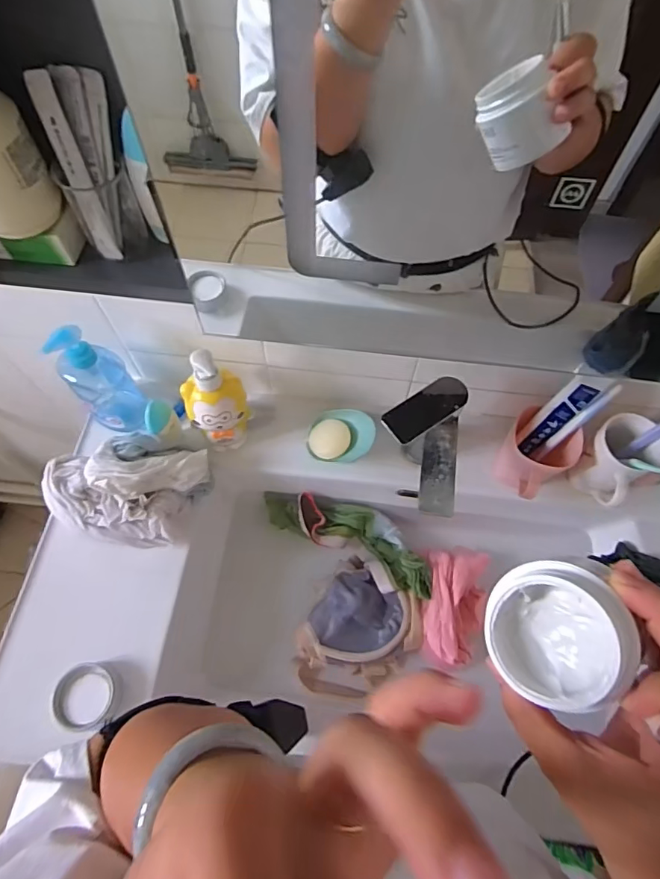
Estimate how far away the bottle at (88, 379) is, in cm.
65.1
